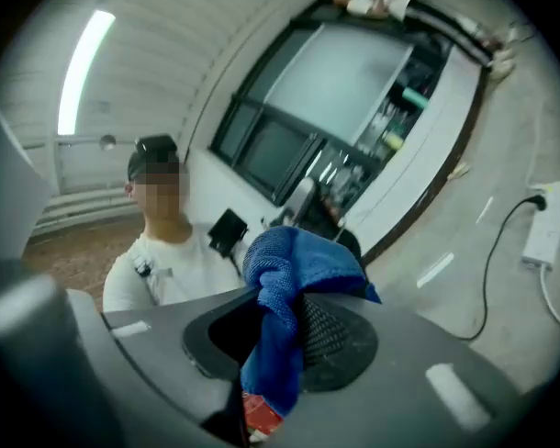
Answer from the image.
<question>Find how much deeper point (306, 117) is than point (382, 246) in this image.</question>
<answer>about 0.38 m</answer>
<question>am i right that point (303, 156) is further from camera than point (239, 115)
Answer yes or no.</question>
<answer>no</answer>
<question>Is point (228, 105) out past 0.99 m from the camera? Answer yes or no.</question>
<answer>yes</answer>
<question>What's the camera's distance to point (326, 173)?</question>
<answer>about 1.26 m</answer>
<question>If I'm looking through this camera, how far away is point (265, 121)?</question>
<answer>about 1.44 m</answer>
<question>Distance of point (326, 173) relative to point (303, 156)?</question>
<answer>about 0.28 m</answer>
<question>Tell me the distance between point (239, 115) and point (382, 246).</question>
<answer>about 2.32 m</answer>
